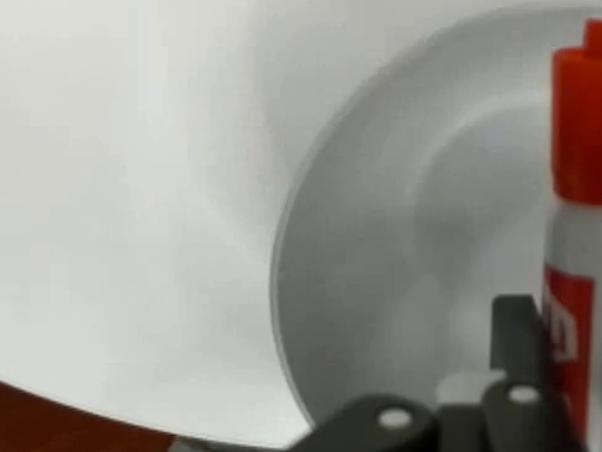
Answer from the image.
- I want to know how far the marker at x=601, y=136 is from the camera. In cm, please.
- 14.2 centimeters
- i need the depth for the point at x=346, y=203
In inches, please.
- 11.3 inches
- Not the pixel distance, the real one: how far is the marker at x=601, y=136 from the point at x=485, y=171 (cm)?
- 16.7 centimeters
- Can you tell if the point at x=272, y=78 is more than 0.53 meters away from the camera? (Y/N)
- N
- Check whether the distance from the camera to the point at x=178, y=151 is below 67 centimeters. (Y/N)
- Y
